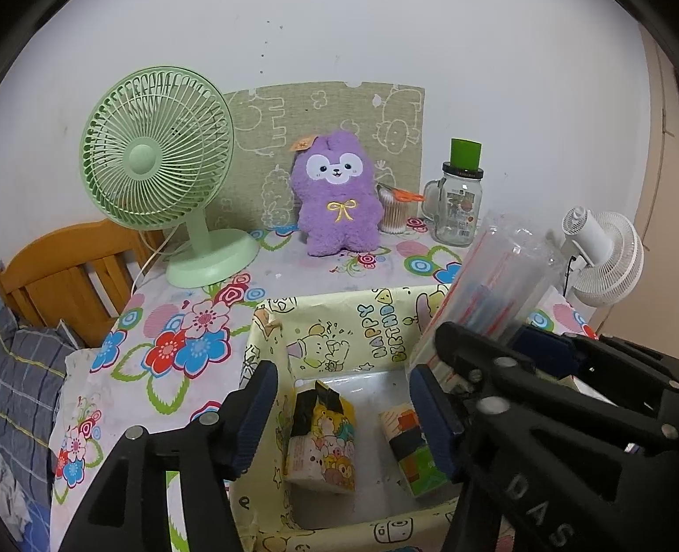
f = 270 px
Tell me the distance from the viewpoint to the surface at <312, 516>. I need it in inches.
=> 5.1
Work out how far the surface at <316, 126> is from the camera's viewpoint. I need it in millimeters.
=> 442
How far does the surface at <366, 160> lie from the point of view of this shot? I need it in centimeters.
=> 42.9
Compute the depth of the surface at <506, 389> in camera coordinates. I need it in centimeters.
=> 6.3
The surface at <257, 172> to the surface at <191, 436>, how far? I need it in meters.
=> 0.492
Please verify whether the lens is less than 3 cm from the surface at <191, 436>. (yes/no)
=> No
